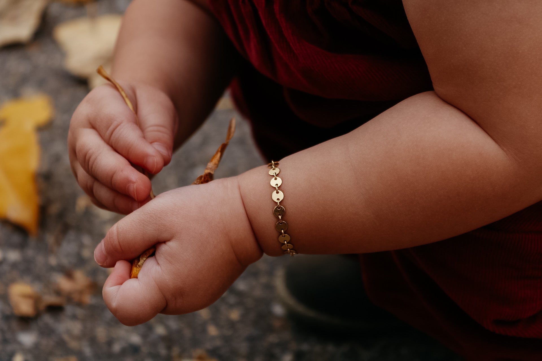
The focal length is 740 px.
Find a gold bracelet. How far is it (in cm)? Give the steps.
Location: (280, 209)
Opposite edges: (271, 160), (288, 253)
Span in the image = sqrt((288 - 271)^2 + (253 - 160)^2) = 95 px
Real span ≈ 3.9 cm
Distance from the camera = focal length * real span / span in the image = 740 * 3.9 / 95 = 30.4 cm
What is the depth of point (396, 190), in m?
0.29
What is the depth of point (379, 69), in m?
0.32
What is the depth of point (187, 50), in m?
0.39
